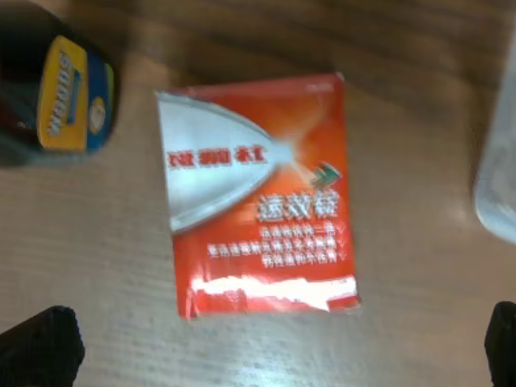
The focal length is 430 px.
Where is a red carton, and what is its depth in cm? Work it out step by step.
Position in the image: (254, 139)
Opposite edges: (249, 83), (270, 311)
Apparent span = sqrt((270 - 249)**2 + (311 - 83)**2) = 229 px
Real span ~ 8.4 cm
Depth = focal length * real span / apparent span = 430 * 8.4 / 229 = 15.8 cm
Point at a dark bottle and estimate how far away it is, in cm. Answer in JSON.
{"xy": [1, 79], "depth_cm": 10.7}
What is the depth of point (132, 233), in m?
0.191
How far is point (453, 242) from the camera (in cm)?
19.6
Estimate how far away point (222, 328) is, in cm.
19.4
